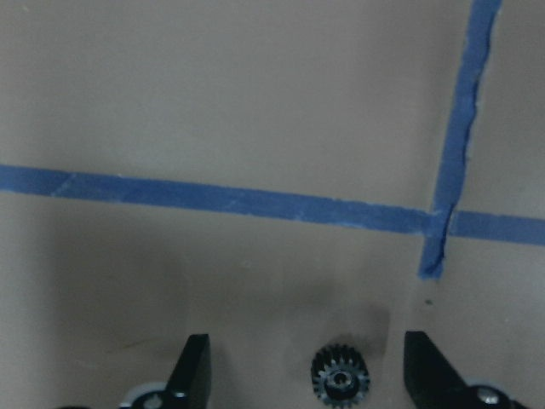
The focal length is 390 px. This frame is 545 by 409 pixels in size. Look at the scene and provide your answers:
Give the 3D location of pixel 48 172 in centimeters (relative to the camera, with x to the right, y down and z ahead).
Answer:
(-8.0, -1.1, 13.8)

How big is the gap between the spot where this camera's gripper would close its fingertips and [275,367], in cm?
1.5

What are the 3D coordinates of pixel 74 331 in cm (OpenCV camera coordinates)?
(-7.8, 4.9, 15.1)

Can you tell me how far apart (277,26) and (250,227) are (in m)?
0.07

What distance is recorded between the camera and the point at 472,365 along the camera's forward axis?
0.16 metres

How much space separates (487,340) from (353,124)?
100 millimetres

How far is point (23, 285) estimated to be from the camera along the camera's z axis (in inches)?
5.78

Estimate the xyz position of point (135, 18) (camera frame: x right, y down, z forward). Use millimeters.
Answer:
(-46, -60, 128)

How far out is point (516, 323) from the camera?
152 millimetres

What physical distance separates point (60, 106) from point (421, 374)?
15.2cm

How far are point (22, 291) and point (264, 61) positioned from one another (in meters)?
0.12

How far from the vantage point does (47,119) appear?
0.13 m

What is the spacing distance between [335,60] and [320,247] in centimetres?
6.5

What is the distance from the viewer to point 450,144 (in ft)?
0.45

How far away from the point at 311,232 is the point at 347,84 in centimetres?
5.3

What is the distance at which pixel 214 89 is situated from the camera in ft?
0.43

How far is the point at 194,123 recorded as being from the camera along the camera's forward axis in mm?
135

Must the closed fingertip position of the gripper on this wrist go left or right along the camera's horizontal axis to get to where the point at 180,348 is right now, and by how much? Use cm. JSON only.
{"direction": "left", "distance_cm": 4.9}

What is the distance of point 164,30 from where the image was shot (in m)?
0.13

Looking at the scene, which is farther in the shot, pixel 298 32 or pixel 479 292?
pixel 479 292

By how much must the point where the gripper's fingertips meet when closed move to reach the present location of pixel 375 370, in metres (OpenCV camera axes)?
(0.027, 0.007, -0.005)

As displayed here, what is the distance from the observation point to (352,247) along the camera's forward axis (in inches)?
5.70
